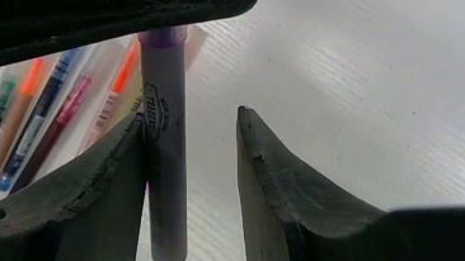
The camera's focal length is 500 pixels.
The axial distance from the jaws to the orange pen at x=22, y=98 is 12 centimetres.
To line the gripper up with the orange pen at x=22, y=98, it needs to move 12 centimetres left.
